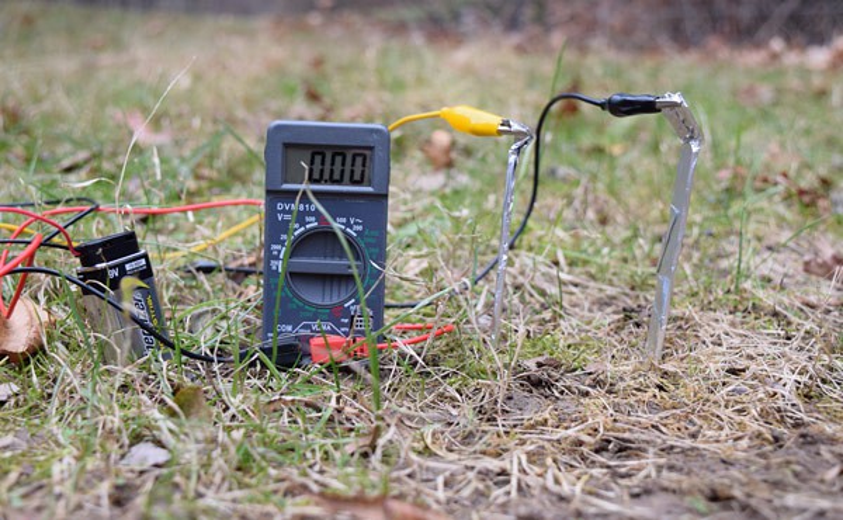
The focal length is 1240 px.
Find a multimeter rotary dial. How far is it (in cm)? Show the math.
Pixel: (323, 267)
Opposite edges: (308, 229), (339, 302)
Size in pixels = √((339 - 308)² + (302 - 229)²) = 79 px
Real size ≈ 3.1 cm
Distance from the camera = focal length × real size / size in pixels = 1240 × 3.1 / 79 = 48.7 cm
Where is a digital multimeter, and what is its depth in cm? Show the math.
Pixel: (314, 236)
Opposite edges: (297, 354), (330, 124)
Size in pixels = √((330 - 297)² + (354 - 124)²) = 232 px
Real size ≈ 8.9 cm
Distance from the camera = focal length × real size / size in pixels = 1240 × 8.9 / 232 = 47.6 cm
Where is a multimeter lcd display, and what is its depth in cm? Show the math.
Pixel: (328, 165)
Opposite edges: (284, 163), (371, 167)
Size in pixels = √((371 - 284)² + (167 - 163)²) = 87 px
Real size ≈ 3.3 cm
Distance from the camera = focal length × real size / size in pixels = 1240 × 3.3 / 87 = 47.0 cm
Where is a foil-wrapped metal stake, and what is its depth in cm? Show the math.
Pixel: (677, 217)
Opposite edges: (658, 357), (683, 99)
Size in pixels = √((683 - 658)² + (357 - 99)²) = 259 px
Real size ≈ 9.7 cm
Distance from the camera = focal length × real size / size in pixels = 1240 × 9.7 / 259 = 46.4 cm
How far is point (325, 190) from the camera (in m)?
0.470
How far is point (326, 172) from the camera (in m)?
0.471
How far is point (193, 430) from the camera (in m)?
0.415
